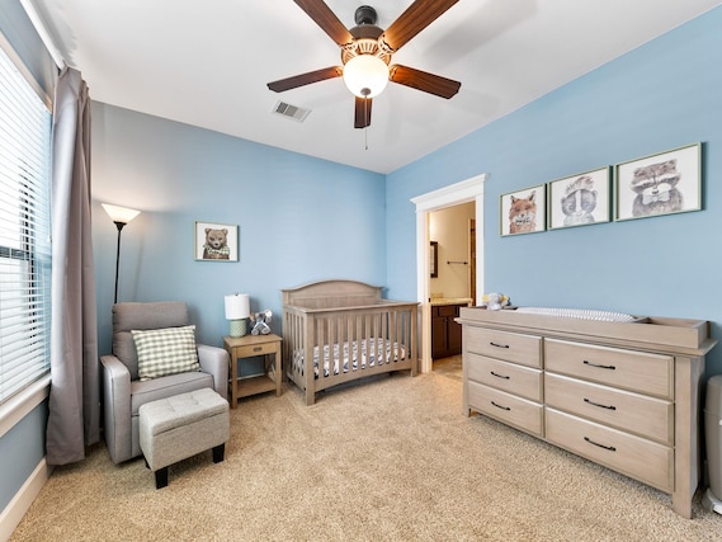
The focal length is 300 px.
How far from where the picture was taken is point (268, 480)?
5.93 feet

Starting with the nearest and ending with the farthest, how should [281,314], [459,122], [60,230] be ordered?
1. [60,230]
2. [459,122]
3. [281,314]

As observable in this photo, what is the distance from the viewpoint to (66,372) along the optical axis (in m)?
1.87

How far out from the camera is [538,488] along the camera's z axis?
1706mm

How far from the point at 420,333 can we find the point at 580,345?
211 centimetres

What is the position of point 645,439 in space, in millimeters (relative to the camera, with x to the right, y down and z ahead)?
(1557, 923, 1614)

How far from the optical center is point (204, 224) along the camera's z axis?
3177 mm

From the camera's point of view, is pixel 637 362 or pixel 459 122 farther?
pixel 459 122

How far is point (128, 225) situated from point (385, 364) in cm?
289

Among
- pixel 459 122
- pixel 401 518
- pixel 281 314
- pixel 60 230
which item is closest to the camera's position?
pixel 401 518

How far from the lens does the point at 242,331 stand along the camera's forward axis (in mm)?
3139

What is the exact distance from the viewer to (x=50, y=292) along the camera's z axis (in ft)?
6.47

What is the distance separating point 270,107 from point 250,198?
105 cm

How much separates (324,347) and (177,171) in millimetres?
2303

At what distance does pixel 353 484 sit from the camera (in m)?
1.76

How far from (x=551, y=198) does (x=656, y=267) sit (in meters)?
0.89

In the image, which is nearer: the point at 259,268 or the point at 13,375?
the point at 13,375

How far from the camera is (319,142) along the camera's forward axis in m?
3.45

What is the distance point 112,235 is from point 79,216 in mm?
890

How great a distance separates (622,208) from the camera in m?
2.10

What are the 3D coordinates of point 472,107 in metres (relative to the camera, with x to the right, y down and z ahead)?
(1.03, -1.50, 2.74)

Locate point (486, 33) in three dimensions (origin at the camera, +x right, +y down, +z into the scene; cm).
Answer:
(80, -150, 189)
